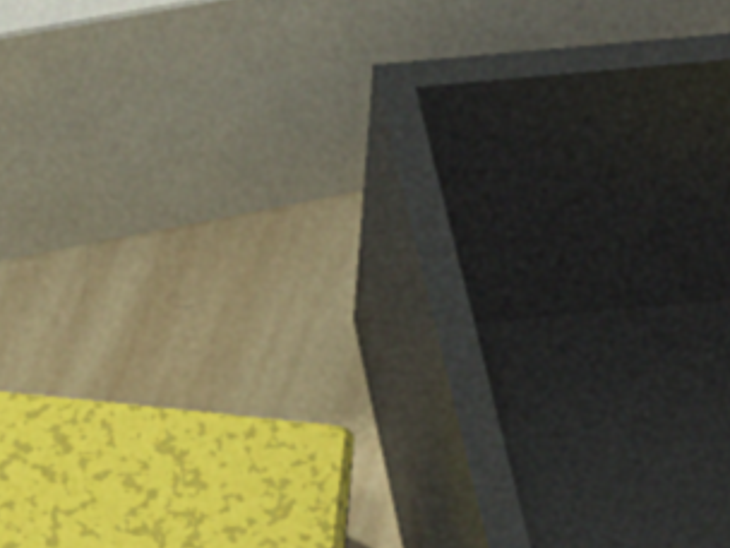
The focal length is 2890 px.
Find the depth of pixel (483, 183).
[A] 56 cm
[B] 179 cm
[C] 82 cm
[D] 122 cm
=> [A]
Could you estimate how far pixel (116, 537) is from the camera?
[A] 28 cm
[B] 51 cm
=> [B]
How far is pixel (200, 462) from where the picture was taken?
[A] 25 cm
[B] 53 cm
=> [B]
how far is pixel (231, 236) from pixel (294, 474) in real life
[A] 44 cm
[B] 10 cm
[C] 20 cm
=> [B]
Estimate the camera's range to pixel (294, 474).
[A] 32 cm
[B] 53 cm
[C] 11 cm
[D] 19 cm
=> [B]
Measure the straight-line distance from pixel (243, 13) to pixel (334, 159).
[A] 17 cm
[B] 11 cm
[C] 5 cm
[D] 8 cm
=> [C]
Report the depth value at pixel (231, 236).
[A] 238 cm
[B] 120 cm
[C] 31 cm
[D] 61 cm
=> [D]
